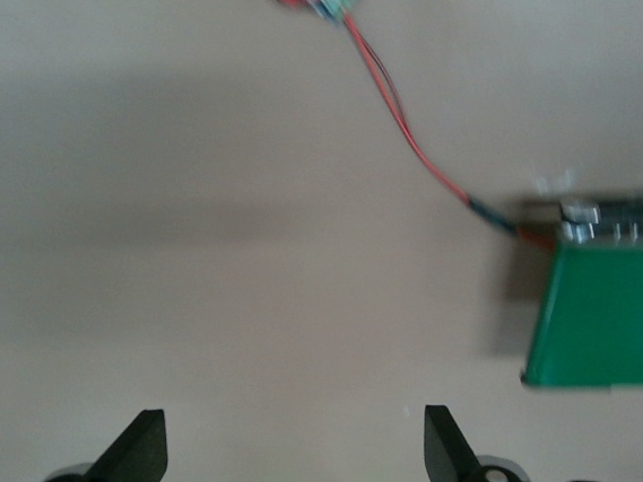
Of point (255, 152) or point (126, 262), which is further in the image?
point (126, 262)

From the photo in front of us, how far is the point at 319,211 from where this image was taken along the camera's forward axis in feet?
1.333

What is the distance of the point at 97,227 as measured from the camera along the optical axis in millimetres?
414

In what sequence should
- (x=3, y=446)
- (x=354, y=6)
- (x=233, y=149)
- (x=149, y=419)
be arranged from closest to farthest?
(x=149, y=419), (x=354, y=6), (x=233, y=149), (x=3, y=446)

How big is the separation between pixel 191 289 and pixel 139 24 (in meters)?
0.239

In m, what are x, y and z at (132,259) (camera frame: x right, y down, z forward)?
(-0.184, 0.018, 0.428)

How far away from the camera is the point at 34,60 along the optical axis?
13.89 inches

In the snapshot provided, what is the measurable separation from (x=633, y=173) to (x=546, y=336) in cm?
16.7

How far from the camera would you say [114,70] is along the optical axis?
1.167ft

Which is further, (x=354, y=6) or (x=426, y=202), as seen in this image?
(x=426, y=202)

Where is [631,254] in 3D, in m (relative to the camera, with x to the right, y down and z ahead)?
(0.250, 0.011, 0.348)

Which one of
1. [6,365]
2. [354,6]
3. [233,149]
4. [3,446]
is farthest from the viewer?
[3,446]

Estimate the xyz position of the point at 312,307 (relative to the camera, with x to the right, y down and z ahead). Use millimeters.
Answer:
(-9, 69, 451)

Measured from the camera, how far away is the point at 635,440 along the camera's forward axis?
0.534 meters

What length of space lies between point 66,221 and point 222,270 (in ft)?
0.495

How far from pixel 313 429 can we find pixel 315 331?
5.80 inches

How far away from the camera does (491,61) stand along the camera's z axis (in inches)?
13.82

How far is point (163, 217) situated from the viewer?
0.409 meters

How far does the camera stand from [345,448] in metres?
0.540

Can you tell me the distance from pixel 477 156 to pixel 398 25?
0.128m

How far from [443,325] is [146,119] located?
1.143ft

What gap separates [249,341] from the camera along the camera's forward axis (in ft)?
1.539

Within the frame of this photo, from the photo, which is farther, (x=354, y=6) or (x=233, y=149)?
(x=233, y=149)
